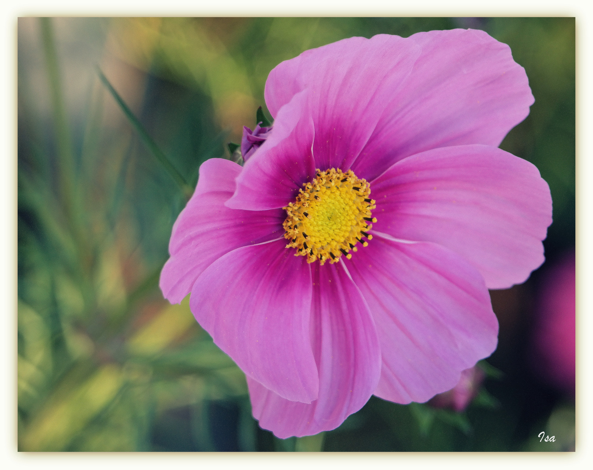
Question: How wide must the gripper open to fit around the pink petal at pixel <450, 99>? Round it.
Answer: 2 centimeters

Question: Planning a pinch grasp: is the pink cosmos flower at pixel <365, 225> narrower than the 4 centimeters finger gap?
Answer: no

